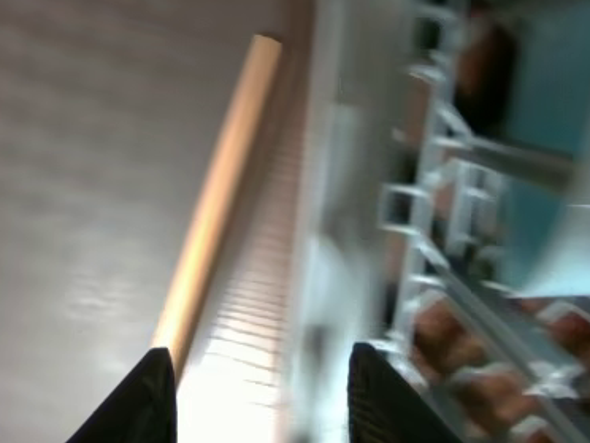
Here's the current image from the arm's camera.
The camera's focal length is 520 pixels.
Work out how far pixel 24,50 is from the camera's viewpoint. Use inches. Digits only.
7.8
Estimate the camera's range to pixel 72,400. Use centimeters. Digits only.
23.6
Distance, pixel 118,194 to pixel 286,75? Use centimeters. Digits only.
8.6
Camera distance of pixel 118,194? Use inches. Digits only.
8.4
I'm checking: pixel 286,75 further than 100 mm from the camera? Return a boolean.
true
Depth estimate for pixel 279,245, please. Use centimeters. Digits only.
22.2
